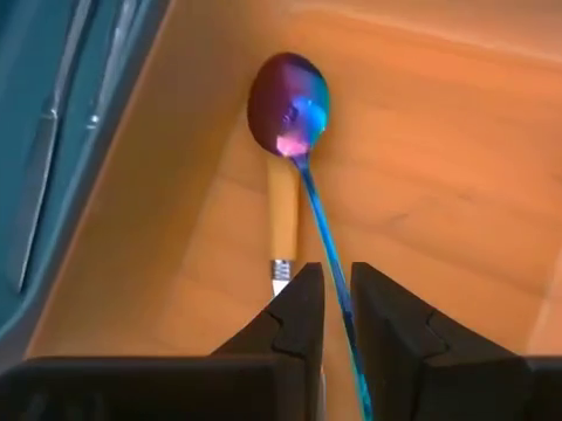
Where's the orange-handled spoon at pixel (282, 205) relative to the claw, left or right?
left

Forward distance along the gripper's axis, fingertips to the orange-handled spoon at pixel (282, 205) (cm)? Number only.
8.3

